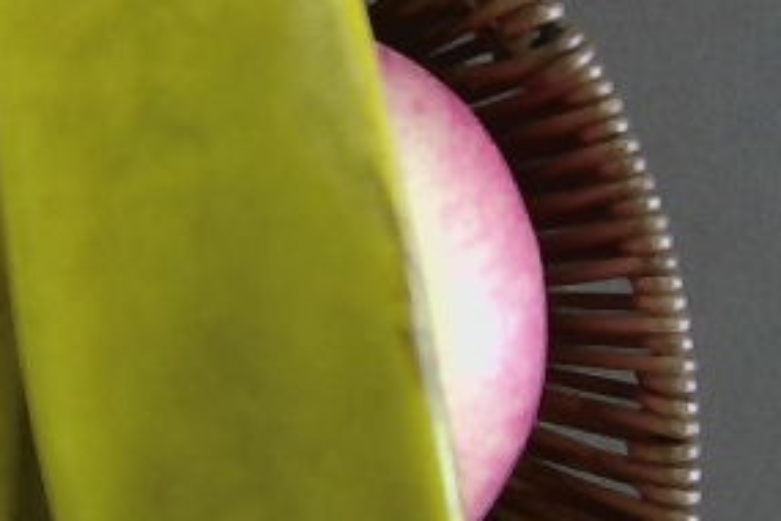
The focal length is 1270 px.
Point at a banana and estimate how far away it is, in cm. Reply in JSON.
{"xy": [234, 404], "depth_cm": 10.1}
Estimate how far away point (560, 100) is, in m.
0.182
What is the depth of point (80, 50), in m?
0.109
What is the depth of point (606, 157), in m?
0.180
